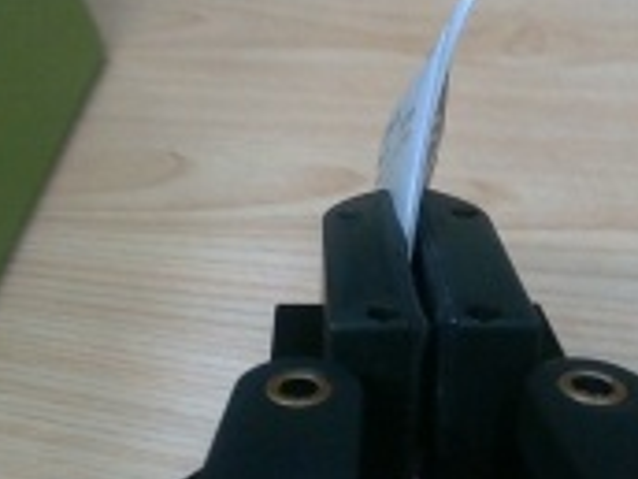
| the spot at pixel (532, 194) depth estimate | 0.20 m |
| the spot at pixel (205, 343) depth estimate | 0.19 m |
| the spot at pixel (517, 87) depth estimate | 0.22 m |
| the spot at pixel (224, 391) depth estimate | 0.18 m |
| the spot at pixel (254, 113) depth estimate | 0.23 m |
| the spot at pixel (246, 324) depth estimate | 0.19 m |
